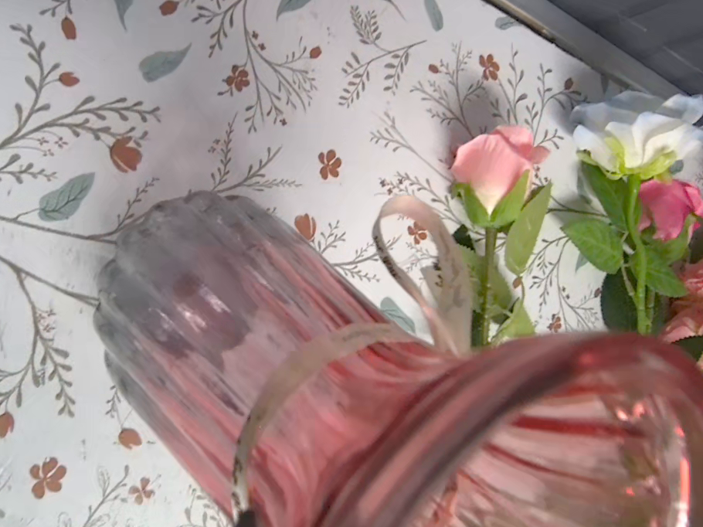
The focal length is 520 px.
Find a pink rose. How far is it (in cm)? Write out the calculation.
Location: (670, 198)
Opposite edges: (672, 238), (675, 180)
Size in pixels = √((675 - 672)² + (238 - 180)²) = 58 px
Physical size ≈ 4.2 cm
Distance from the camera = focal length × physical size / size in pixels = 520 × 4.2 / 58 = 37.7 cm
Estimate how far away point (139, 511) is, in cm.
26.4
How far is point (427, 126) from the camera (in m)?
0.344
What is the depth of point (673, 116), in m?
0.345
